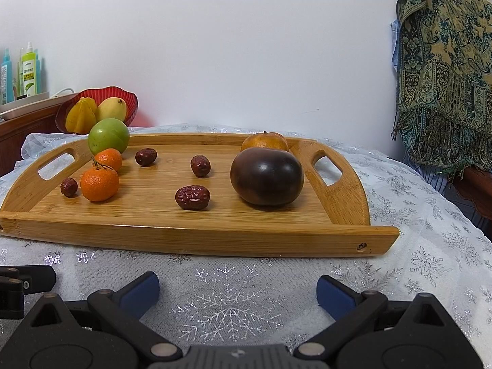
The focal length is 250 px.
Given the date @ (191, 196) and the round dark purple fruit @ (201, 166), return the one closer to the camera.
the date
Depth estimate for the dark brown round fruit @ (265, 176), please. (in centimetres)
approx. 19.7 cm
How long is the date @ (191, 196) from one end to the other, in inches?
approx. 1.1 in
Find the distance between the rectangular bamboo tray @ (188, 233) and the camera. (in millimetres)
approx. 162 mm
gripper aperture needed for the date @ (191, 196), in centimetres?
approx. 2.0 cm
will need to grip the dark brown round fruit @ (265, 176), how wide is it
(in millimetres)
approx. 62 mm
